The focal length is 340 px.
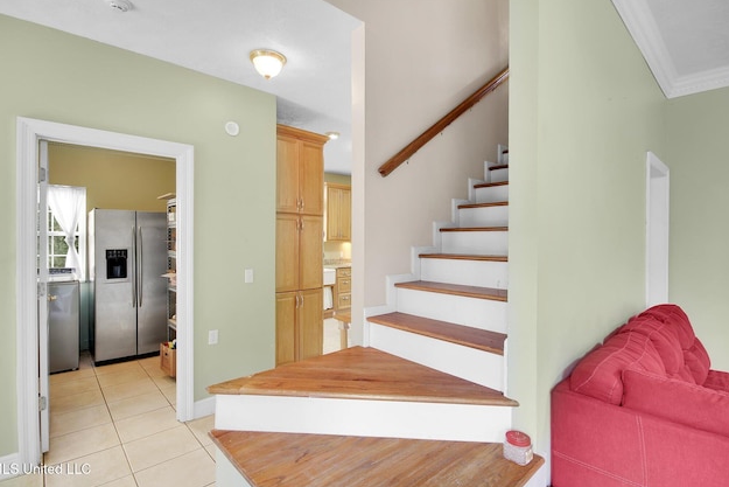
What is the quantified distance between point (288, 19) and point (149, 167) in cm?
392

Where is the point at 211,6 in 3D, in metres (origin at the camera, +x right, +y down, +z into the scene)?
(-0.91, -1.42, 2.03)

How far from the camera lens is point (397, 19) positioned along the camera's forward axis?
230 cm

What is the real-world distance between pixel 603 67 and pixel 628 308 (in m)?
1.63

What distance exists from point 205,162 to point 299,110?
1.24 metres

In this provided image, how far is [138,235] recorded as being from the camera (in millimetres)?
4229

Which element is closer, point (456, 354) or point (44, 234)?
point (456, 354)

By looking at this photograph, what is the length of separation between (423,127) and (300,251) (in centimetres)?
187

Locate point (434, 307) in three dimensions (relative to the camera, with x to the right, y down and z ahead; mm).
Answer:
(418, 384, 2054)

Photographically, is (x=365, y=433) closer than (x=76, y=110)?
Yes

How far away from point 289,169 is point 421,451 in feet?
9.48

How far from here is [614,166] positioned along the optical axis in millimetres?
2098

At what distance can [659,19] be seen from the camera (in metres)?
2.40

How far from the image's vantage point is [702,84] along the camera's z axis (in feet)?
10.6

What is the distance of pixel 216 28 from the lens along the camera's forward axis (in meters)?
2.24

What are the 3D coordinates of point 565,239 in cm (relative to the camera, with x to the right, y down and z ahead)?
(90, -2, 154)

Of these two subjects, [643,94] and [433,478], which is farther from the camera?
[643,94]

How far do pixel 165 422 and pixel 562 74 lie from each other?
3524 millimetres

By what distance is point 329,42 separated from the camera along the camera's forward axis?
7.90ft

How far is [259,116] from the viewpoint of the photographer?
3.17 meters

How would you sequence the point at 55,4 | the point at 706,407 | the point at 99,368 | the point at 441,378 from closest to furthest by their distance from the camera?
1. the point at 706,407
2. the point at 441,378
3. the point at 55,4
4. the point at 99,368

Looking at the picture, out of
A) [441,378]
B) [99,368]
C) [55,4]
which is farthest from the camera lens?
[99,368]

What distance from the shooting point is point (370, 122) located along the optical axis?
2.10m
